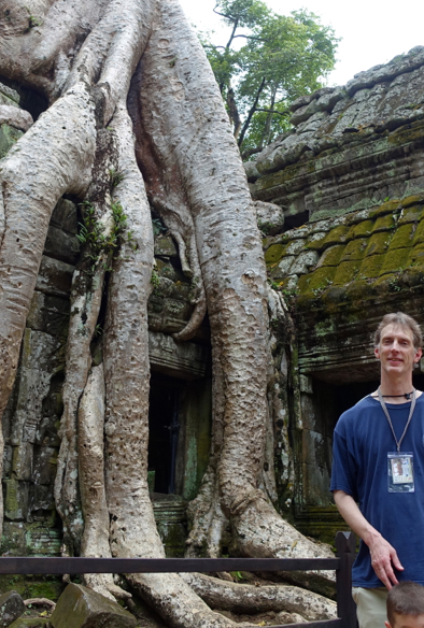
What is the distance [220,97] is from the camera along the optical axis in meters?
5.92

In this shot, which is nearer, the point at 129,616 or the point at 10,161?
the point at 129,616

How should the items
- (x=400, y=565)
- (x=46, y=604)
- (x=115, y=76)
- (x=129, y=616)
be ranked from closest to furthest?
(x=400, y=565) → (x=129, y=616) → (x=46, y=604) → (x=115, y=76)

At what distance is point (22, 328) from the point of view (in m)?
4.08

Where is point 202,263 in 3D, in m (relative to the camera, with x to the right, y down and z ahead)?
(-0.07, -0.36, 5.28)

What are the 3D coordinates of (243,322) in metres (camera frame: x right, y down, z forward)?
(0.21, 0.05, 5.01)

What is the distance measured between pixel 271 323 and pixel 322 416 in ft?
3.06

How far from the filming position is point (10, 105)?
512cm

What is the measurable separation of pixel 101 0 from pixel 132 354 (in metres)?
3.70

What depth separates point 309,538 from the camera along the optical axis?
4905 mm

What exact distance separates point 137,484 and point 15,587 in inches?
32.5

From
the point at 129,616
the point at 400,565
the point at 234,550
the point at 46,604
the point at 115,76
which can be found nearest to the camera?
the point at 400,565

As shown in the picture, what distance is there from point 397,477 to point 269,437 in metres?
3.23

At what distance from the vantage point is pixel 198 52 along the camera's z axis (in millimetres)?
6080

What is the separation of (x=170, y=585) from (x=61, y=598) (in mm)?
728

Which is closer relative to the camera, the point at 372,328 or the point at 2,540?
the point at 2,540

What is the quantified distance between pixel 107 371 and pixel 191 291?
3.56 ft

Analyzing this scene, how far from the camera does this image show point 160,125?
19.4 feet

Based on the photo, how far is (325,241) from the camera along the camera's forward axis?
602 centimetres

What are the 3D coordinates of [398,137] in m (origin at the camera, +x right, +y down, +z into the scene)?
(1.62, -1.54, 6.37)

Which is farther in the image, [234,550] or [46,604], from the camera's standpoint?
[234,550]

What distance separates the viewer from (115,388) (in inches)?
173

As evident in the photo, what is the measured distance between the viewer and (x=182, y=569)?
2.29 metres
